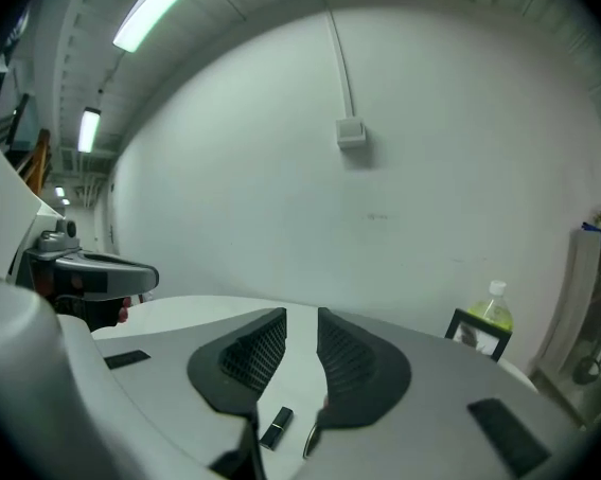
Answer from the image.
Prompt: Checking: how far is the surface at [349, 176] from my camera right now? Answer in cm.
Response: 48.1

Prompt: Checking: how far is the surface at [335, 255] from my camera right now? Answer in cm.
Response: 52.6

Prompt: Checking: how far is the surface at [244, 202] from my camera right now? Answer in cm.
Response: 64.2

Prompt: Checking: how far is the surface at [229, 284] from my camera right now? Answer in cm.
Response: 72.1

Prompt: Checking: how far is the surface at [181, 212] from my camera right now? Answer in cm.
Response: 82.5

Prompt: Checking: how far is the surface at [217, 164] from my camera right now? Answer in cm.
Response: 68.3

